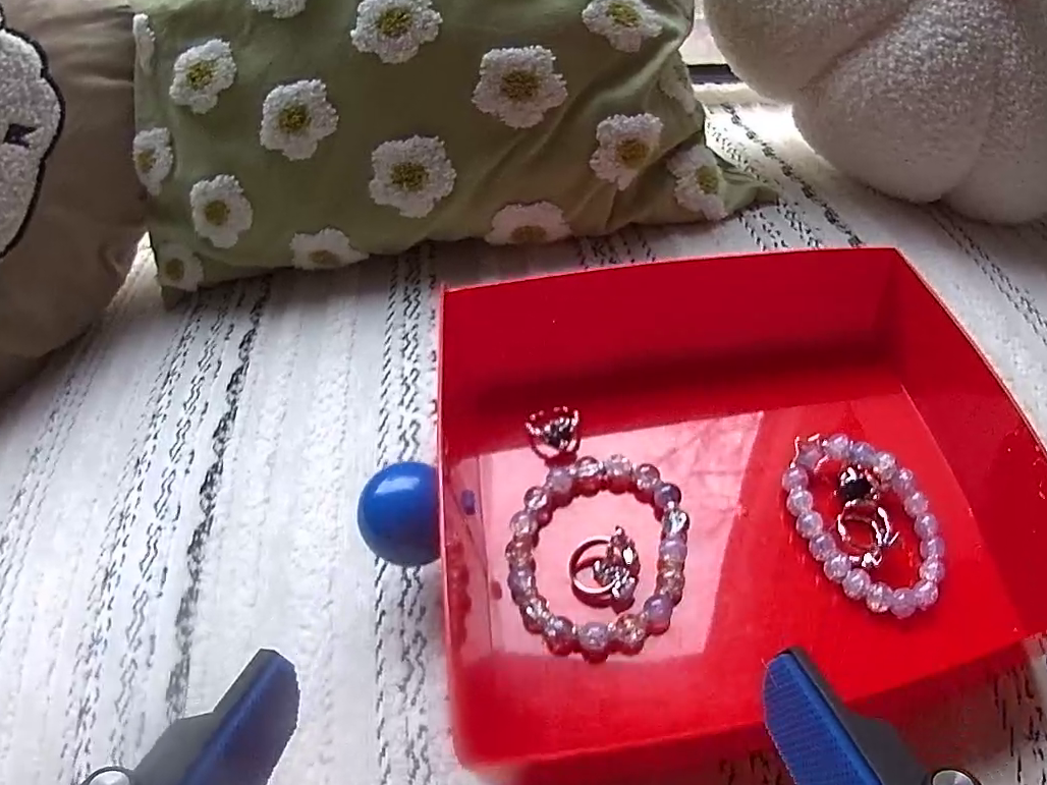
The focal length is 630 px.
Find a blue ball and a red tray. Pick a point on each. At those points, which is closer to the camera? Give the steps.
Blue ball: pixel (397, 517), depth ≈ 19.1 cm
Red tray: pixel (691, 366), depth ≈ 26.5 cm
Comparison: 19.1 < 26.5
Closer: blue ball
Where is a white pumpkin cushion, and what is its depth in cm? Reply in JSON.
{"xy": [918, 25], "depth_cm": 23.6}
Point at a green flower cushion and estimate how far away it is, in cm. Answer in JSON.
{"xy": [402, 25], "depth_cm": 25.2}
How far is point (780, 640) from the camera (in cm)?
19.2
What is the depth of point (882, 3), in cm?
23.9
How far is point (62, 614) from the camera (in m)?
0.24
